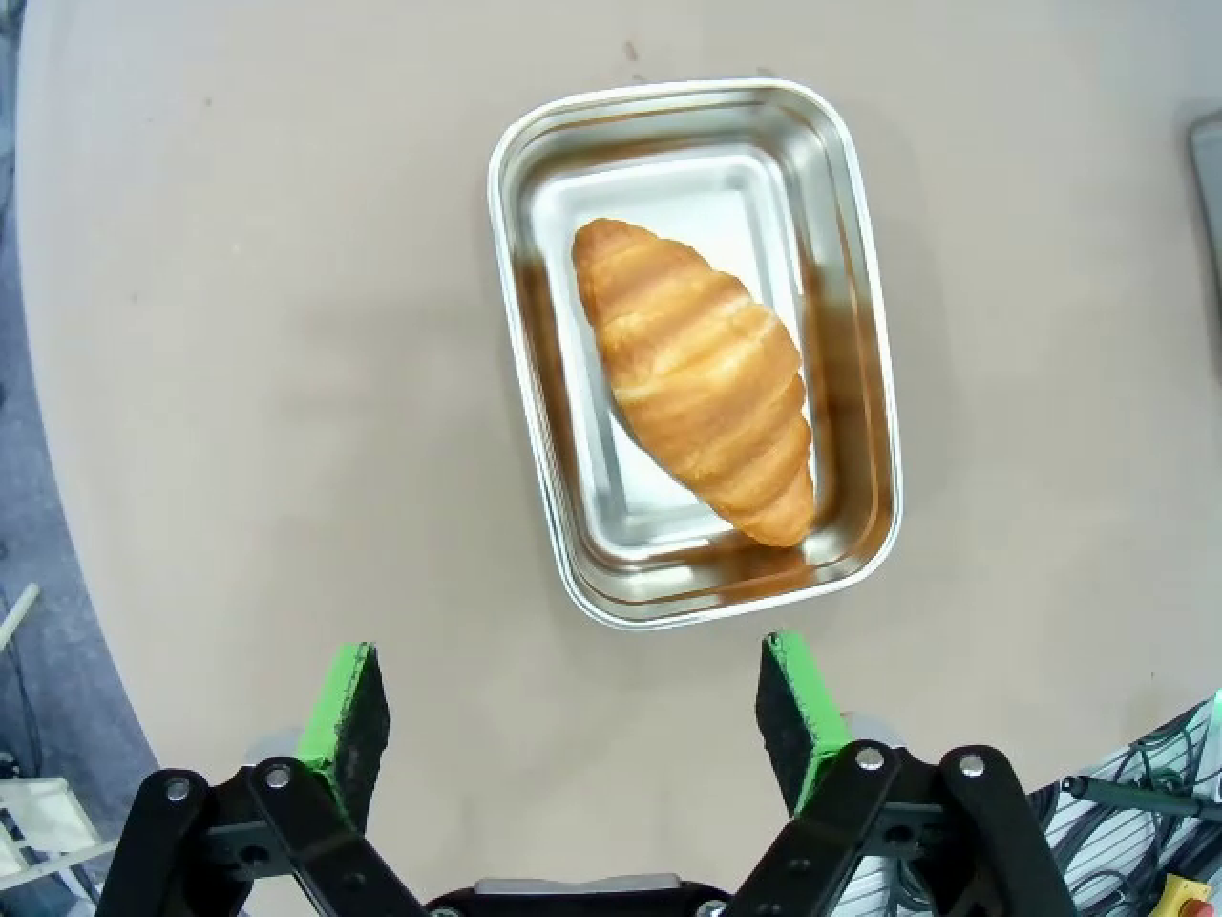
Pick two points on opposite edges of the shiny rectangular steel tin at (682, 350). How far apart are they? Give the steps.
Actual span ≈ 14.0 cm
Edges: (519, 378), (883, 317)
Apparent span = √((883 - 519)² + (378 - 317)²) = 369 px
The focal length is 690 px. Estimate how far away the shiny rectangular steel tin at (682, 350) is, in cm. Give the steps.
Distance from the camera = focal length × actual span / apparent span = 690 × 14.0 / 369 = 26.2 cm
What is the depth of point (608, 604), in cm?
27.7
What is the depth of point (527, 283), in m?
0.266
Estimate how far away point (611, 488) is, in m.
0.291
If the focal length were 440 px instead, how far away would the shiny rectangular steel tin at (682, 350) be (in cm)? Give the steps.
Distance from the camera = focal length × actual span / apparent span = 440 × 14.0 / 369 = 16.7 cm
